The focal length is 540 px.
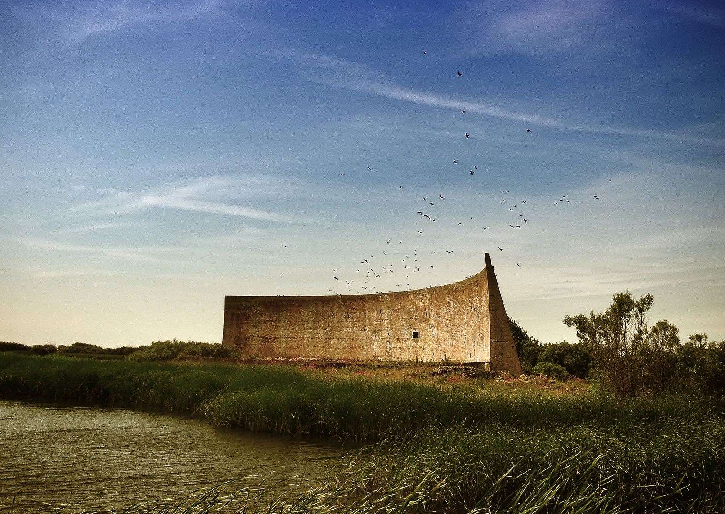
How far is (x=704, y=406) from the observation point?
12.2 m

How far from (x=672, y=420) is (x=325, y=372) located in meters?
12.3

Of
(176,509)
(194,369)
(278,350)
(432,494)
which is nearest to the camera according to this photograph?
(176,509)

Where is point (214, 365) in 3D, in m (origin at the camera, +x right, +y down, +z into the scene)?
(-6.00, 4.45, 21.98)

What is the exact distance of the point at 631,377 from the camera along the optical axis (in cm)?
1496

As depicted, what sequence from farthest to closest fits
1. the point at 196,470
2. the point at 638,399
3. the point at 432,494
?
1. the point at 638,399
2. the point at 196,470
3. the point at 432,494

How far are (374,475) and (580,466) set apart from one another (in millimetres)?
2916

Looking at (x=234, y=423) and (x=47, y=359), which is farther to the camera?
(x=47, y=359)

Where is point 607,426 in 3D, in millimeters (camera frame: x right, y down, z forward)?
(4512, 3137, 9819)

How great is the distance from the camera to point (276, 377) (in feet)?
55.5

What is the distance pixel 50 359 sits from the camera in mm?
22574

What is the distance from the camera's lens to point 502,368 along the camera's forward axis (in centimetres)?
2004

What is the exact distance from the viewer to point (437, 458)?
7.74 metres

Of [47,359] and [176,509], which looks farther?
[47,359]

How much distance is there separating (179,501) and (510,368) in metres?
15.2

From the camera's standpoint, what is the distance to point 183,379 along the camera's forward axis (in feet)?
58.9

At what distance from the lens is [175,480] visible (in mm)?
8447

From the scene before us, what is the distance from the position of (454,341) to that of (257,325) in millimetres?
13539

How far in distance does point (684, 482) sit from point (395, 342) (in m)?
20.5

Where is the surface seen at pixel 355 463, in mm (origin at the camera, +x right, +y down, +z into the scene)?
(-107, 3174, 8207)

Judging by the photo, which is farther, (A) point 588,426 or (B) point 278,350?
(B) point 278,350

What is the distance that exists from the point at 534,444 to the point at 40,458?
8.75 m

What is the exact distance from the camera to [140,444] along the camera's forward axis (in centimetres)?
1131
